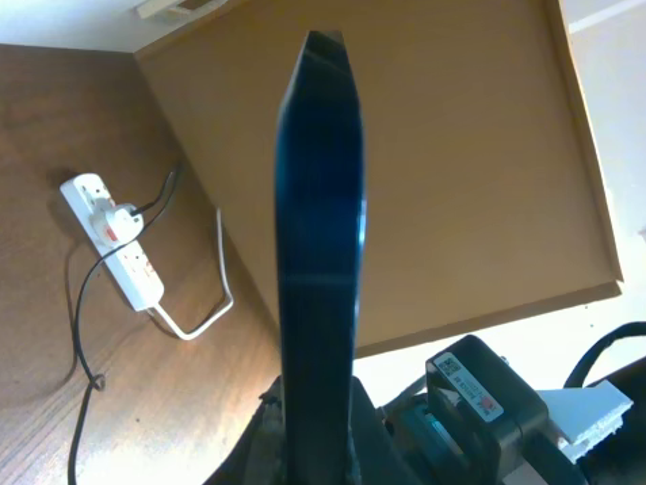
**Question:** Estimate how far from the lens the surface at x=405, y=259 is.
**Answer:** 971 mm

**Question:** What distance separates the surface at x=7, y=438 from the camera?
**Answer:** 413 mm

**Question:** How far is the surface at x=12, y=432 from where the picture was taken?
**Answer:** 419 mm

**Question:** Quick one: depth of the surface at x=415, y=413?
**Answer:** 214 mm

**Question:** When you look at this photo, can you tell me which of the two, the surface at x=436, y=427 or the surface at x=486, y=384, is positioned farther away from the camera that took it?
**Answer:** the surface at x=436, y=427

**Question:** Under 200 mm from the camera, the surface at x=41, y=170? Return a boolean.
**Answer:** false

